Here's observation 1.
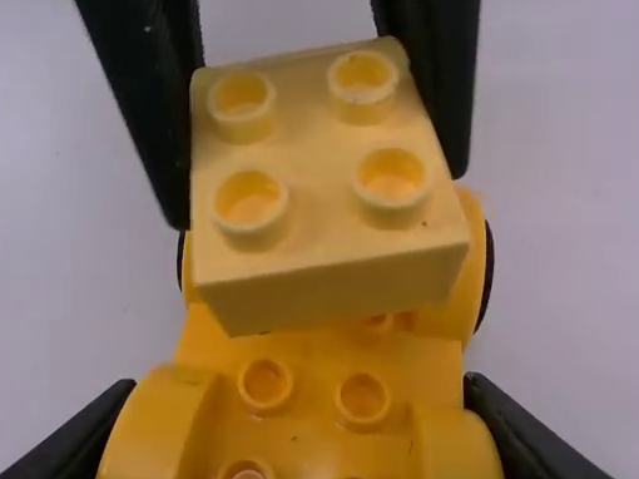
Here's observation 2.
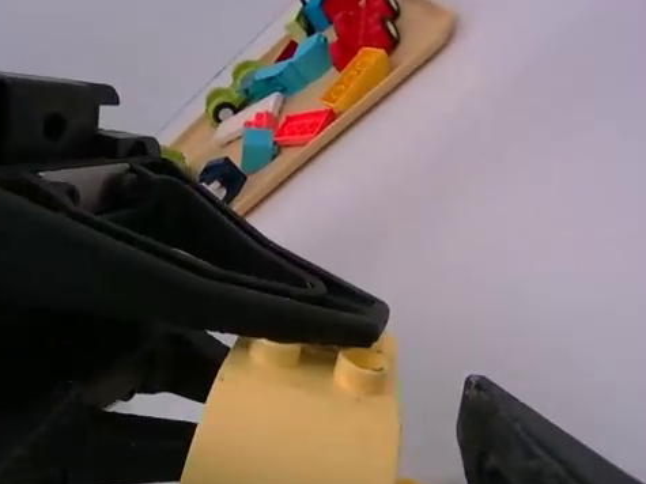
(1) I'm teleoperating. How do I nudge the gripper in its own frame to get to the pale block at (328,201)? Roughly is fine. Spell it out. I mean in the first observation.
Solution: Right by zero centimetres, up by five centimetres, back by two centimetres
